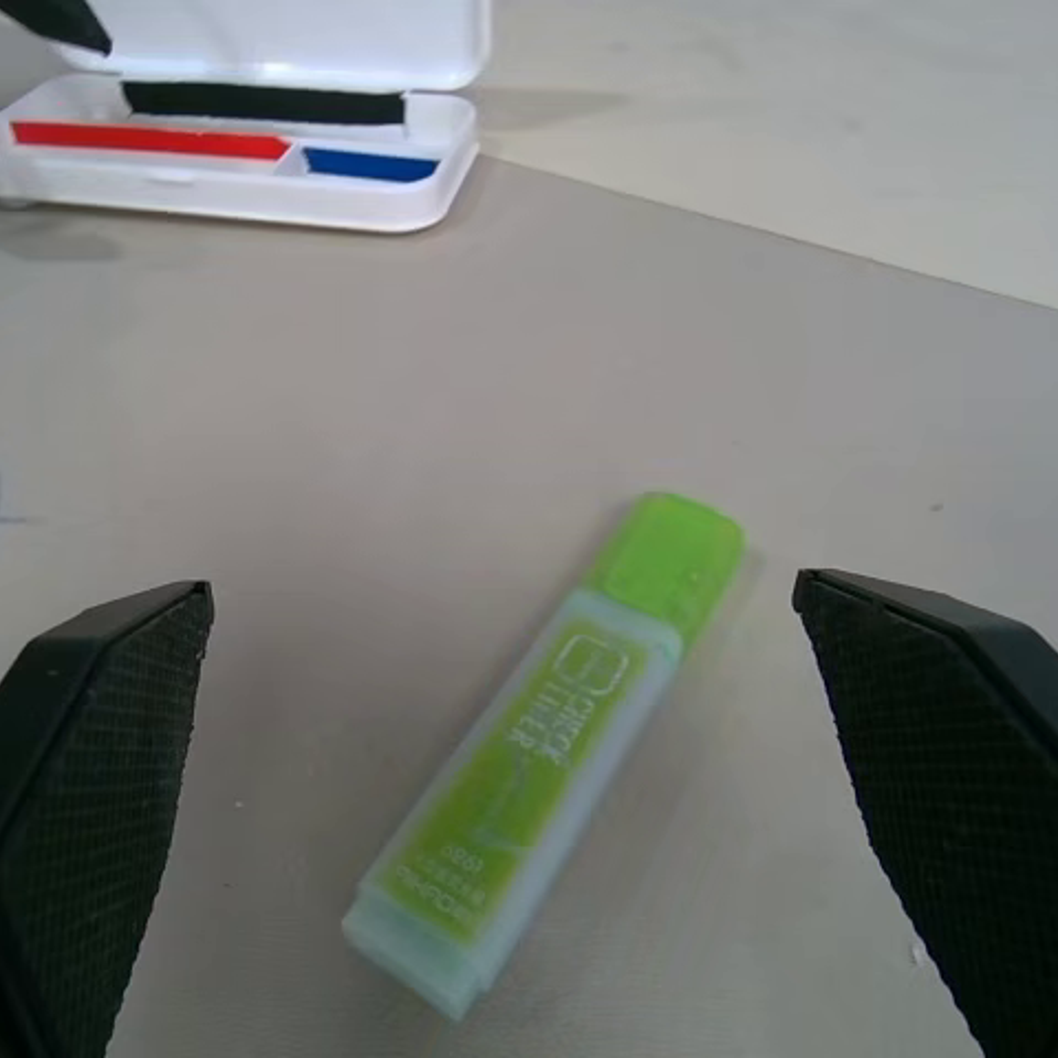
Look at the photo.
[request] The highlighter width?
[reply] approximately 2.5 cm
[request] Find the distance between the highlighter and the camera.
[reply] approximately 15.4 cm
